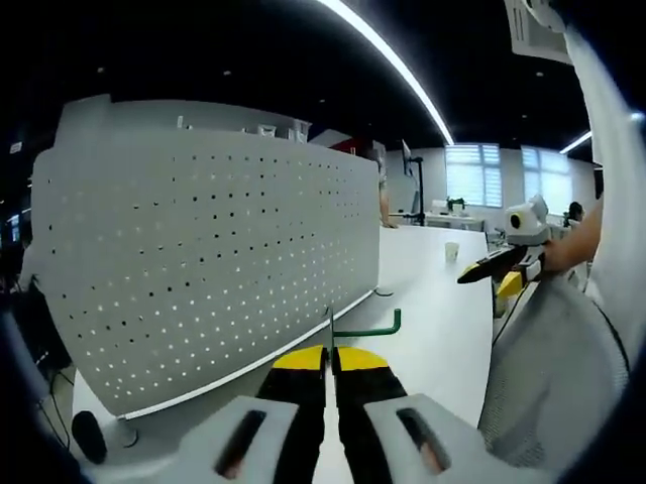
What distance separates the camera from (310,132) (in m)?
3.78

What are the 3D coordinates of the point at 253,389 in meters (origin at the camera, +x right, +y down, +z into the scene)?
(-0.111, 0.221, 0.261)

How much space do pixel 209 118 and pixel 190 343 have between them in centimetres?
309.1

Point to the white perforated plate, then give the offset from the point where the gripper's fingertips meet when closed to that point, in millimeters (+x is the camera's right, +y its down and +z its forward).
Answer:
(212, 252), offset (-145, -42, 125)

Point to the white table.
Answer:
(433, 303)

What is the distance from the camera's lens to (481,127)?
11.274 feet

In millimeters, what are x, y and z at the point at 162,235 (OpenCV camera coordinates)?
(-190, -12, 194)

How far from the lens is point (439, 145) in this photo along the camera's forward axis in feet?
15.96

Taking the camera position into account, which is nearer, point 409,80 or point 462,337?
point 462,337

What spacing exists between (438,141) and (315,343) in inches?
242.89

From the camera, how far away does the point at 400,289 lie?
1.996ft

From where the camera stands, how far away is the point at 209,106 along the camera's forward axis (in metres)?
2.17

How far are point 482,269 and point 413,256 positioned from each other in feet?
2.28

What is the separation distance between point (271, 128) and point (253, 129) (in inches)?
19.78

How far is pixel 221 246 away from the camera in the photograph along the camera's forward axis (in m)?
0.26

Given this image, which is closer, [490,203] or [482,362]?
[482,362]

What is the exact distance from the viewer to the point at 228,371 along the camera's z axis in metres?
0.27

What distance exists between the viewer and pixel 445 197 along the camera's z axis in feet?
16.53

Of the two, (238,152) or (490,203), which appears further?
(490,203)
